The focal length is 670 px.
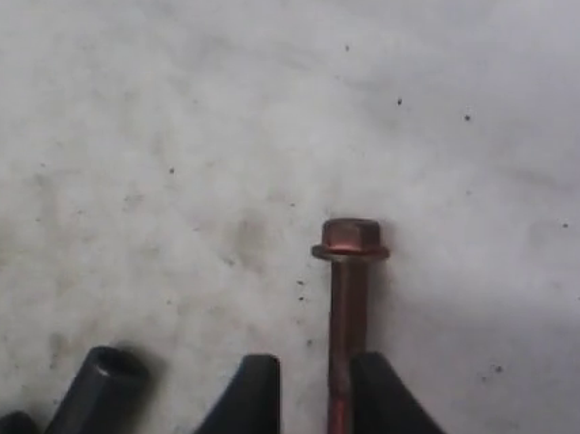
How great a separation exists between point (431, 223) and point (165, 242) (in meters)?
0.076

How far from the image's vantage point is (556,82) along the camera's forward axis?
0.175m

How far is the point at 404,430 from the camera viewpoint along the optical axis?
8.8cm

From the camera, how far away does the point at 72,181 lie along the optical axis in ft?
0.646

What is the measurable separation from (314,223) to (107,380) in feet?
0.228

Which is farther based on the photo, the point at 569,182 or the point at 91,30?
the point at 91,30

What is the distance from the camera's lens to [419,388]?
0.181 meters

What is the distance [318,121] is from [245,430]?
11.2cm

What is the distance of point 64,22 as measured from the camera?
19.7 centimetres

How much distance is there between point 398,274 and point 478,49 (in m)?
0.065

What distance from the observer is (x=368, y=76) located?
18.3 centimetres

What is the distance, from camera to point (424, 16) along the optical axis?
0.180 metres

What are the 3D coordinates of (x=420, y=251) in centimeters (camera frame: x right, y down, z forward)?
(3.6, 0.9, 18.1)

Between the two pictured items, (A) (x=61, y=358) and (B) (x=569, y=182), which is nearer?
(B) (x=569, y=182)

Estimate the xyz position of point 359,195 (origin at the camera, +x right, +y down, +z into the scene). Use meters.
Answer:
(0.019, -0.006, 0.183)

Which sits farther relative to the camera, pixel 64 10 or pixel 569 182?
pixel 64 10

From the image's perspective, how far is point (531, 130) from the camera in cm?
17.6

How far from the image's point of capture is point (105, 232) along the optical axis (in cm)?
19.5

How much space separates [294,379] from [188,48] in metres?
0.098

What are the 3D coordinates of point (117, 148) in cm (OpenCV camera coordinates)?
(-5.0, -2.0, 19.5)
